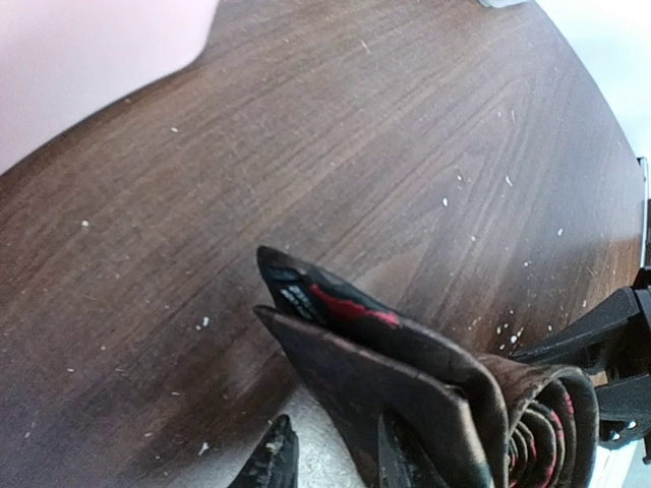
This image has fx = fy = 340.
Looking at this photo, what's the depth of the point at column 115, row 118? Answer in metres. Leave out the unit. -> 0.112
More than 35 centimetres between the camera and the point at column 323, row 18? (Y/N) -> N.
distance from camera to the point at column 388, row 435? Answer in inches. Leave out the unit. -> 3.2
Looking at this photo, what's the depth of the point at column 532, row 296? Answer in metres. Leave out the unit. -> 0.194
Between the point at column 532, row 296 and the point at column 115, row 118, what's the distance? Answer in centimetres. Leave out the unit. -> 24.5
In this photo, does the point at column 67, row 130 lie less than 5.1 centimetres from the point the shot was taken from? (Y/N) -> N.
